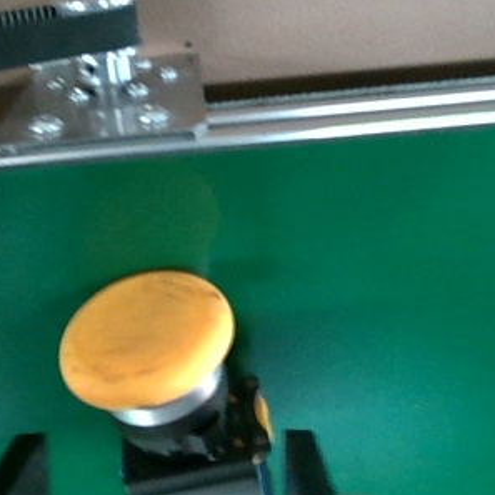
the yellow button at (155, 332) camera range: 14.9 centimeters.
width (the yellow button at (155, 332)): 4.1 centimeters.
